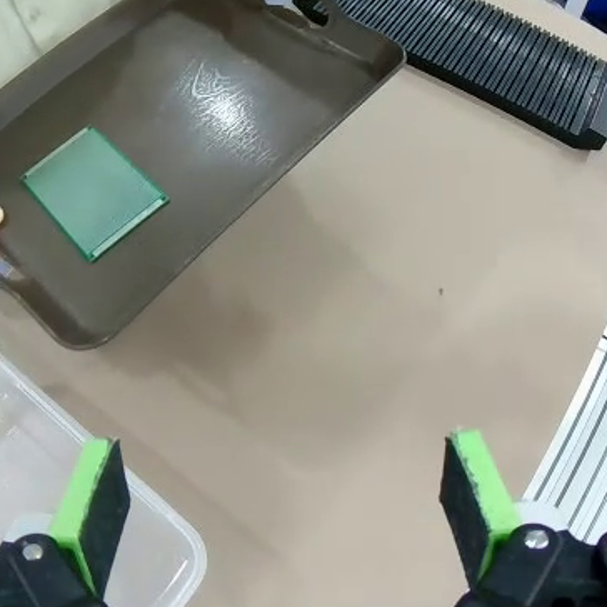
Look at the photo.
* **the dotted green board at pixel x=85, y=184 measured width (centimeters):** 8.4
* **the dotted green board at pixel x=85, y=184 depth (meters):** 0.522
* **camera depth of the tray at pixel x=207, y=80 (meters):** 0.567
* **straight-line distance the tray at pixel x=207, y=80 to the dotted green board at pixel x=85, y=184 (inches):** 6.1
